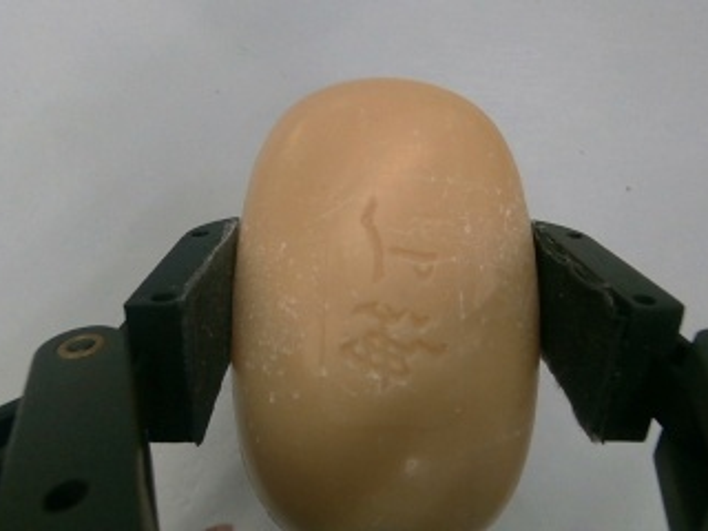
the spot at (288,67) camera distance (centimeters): 17.1
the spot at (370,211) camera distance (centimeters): 8.3
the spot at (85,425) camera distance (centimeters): 5.7
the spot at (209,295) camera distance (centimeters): 8.3
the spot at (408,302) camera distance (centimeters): 7.9
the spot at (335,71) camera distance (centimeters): 17.1
